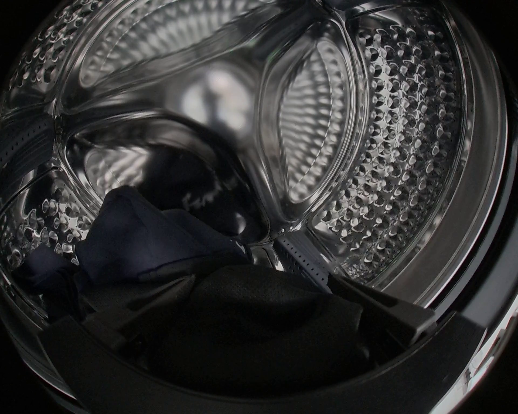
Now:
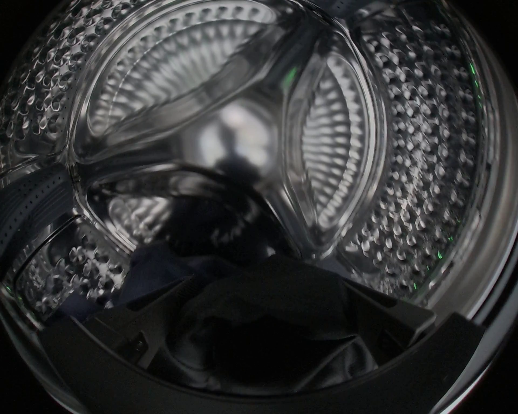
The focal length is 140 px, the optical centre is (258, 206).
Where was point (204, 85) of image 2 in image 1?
[194, 46]
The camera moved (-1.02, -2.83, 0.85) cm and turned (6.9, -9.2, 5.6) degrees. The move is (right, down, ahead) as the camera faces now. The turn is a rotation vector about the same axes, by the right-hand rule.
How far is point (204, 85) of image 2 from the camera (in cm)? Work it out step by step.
Same point in image 1: (194, 46)
Lens distortion: too large to triangulate
Depth ≈ 9.5 cm
